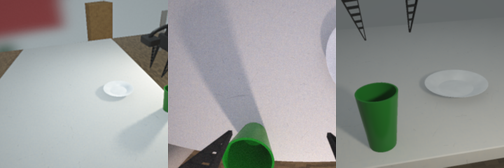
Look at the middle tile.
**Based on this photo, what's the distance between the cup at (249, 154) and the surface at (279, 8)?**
11.0 inches

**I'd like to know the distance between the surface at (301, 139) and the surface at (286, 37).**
7.9 inches

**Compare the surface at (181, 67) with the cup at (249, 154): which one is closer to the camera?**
The cup at (249, 154)

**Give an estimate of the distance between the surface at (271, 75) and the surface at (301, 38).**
3.5 inches

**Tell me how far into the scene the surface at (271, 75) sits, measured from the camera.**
11.9 inches

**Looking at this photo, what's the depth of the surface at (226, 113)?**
12.4 inches

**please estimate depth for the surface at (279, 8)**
11.6 inches

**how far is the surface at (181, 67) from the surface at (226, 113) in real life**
5.2 inches

